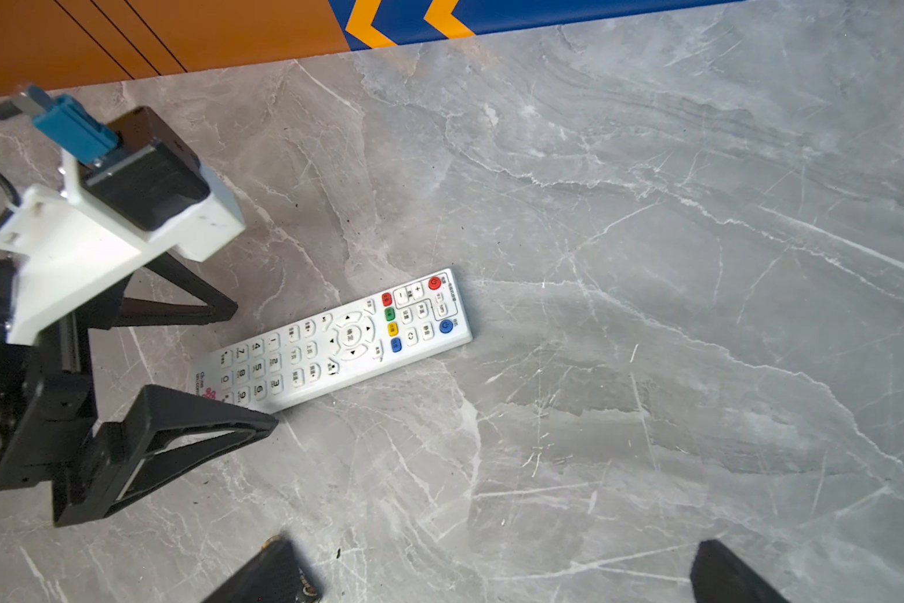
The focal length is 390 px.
Are my finger tips less than 30cm off from the remote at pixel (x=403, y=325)? Answer in JSON. -> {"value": true}
